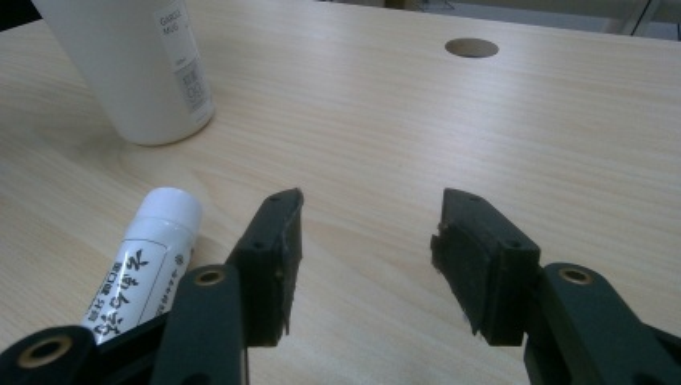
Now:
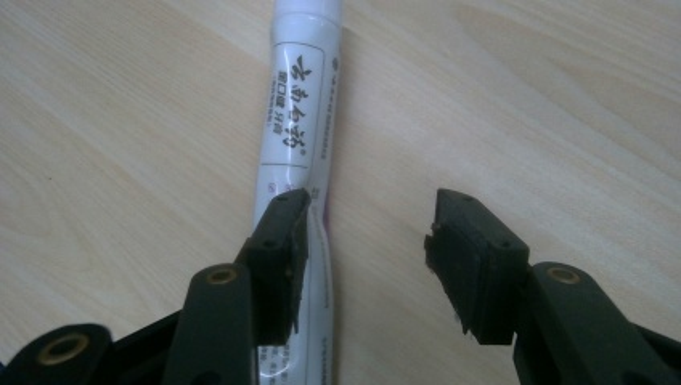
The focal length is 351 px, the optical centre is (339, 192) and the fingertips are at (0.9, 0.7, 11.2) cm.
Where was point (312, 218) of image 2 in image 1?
out of view
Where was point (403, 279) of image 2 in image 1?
out of view
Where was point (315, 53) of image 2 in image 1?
[156, 248]
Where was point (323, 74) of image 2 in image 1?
[162, 266]
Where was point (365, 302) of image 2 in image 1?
out of view
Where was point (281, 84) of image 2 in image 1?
[113, 273]
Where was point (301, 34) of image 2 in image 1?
[147, 233]
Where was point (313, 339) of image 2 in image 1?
out of view
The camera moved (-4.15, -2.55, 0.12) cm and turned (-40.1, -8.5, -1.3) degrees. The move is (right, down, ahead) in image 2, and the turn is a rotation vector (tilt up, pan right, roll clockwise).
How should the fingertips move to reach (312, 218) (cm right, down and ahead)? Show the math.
Match in image 1: out of view, so can't triangulate
Depth by eye ≈ 12.4 cm
Right of the camera = (x − centre x) × depth / focal length = (312 − 339) × 12.4 / 351 = -1.0 cm
Down from the camera = (y − centre y) × depth / focal length = (218 − 192) × 12.4 / 351 = 0.9 cm
From the fingertips = (right, down, depth) − fingertips = (-1.0, 0.9, 12.4) − (0.9, 0.7, 11.2) = (-1.9, 0.2, 1.2) cm
Between the fingers? maybe
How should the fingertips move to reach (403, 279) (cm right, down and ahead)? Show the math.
Match in image 1: out of view, so can't triangulate
Depth by eye ≈ 14.3 cm
Right of the camera = (x − centre x) × depth / focal length = (403 − 339) × 14.3 / 351 = 2.6 cm
Down from the camera = (y − centre y) × depth / focal length = (279 − 192) × 14.3 / 351 = 3.5 cm
From the fingertips = (right, down, depth) − fingertips = (2.6, 3.5, 14.3) − (0.9, 0.7, 11.2) = (1.7, 2.8, 3.1) cm
Between the fingers? no
